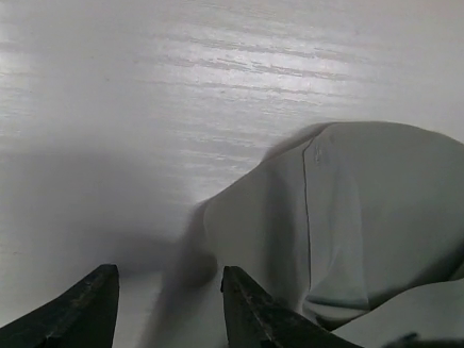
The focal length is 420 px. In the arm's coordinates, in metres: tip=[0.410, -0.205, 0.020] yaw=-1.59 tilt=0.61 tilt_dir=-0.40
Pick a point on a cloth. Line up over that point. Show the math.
Cloth: pixel (382, 229)
Spot straight below the gripper: (165, 265)
Error right in the picture: about 0.092 m
Error up in the picture: about 0.007 m
Picture right, in the arm's axes = (cos(yaw), sin(yaw)) = (cos(-1.59), sin(-1.59)) = (-0.019, -1.000)
Picture up, in the arm's axes = (-sin(yaw), cos(yaw)) = (1.000, -0.019)
Move = error right * picture right + error up * picture up = 0.092 * (-0.019, -1.000) + 0.007 * (1.000, -0.019) = (0.005, -0.092) m
New position = tip + move = (0.410, -0.205) + (0.005, -0.092) = (0.415, -0.297) m
Distance to move = sqrt(0.005^2 + (-0.092)^2) = 0.092 m
Lined up already (within 0.02 m)? 0.092 >= 0.02, so no
